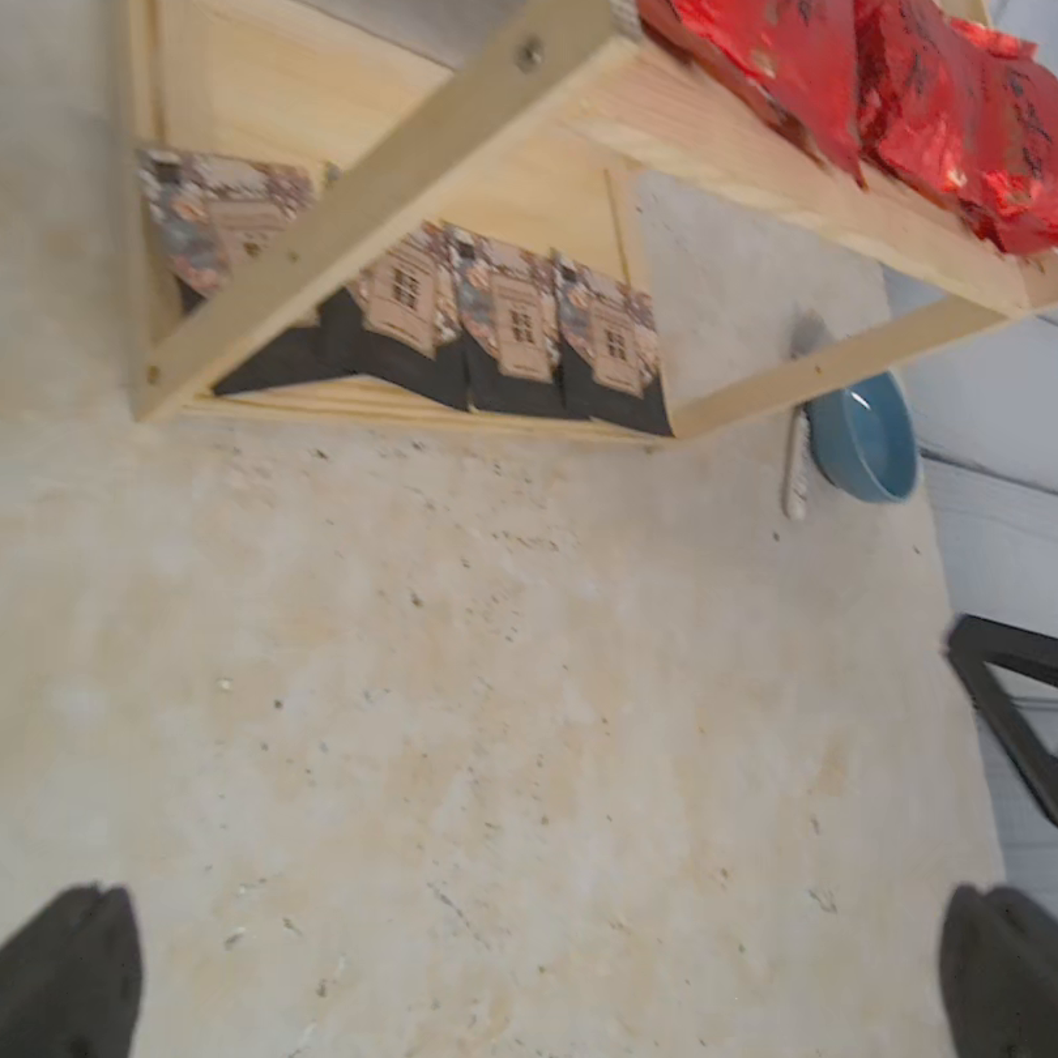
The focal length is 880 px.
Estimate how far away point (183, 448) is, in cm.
32.5
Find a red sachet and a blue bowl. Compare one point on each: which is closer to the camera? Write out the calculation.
Red sachet: at (1028, 196), depth ≈ 32.1 cm
Blue bowl: at (864, 442), depth ≈ 67.9 cm
Compare the depths: 32.1 < 67.9
Closer: red sachet
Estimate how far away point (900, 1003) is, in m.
0.561
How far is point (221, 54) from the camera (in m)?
0.359
